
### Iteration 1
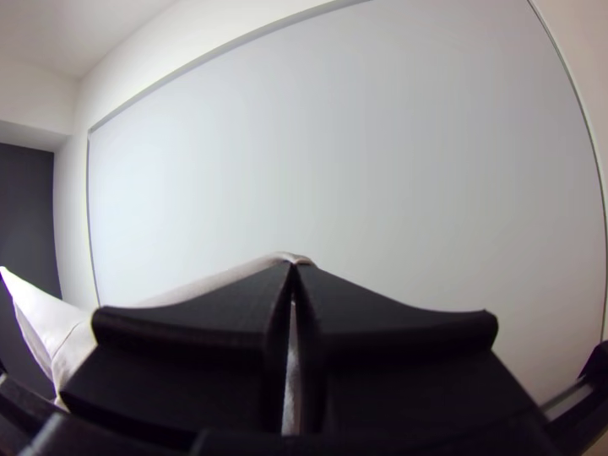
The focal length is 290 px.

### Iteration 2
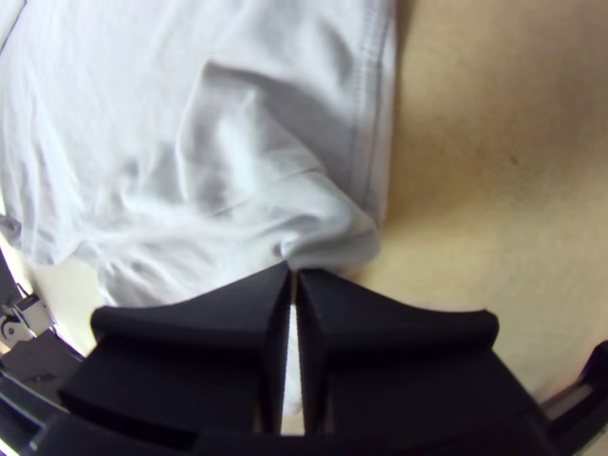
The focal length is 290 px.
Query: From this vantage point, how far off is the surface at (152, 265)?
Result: 15.6 cm.
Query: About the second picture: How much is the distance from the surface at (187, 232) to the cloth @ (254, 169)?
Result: 5.2 cm.
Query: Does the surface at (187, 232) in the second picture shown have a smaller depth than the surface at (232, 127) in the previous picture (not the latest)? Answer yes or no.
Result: Yes.
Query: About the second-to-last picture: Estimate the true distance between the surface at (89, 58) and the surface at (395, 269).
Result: 177.6 cm.
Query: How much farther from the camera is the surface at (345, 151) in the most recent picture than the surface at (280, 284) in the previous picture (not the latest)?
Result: 2.4 cm.
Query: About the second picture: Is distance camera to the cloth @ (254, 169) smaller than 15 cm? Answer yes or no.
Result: Yes.
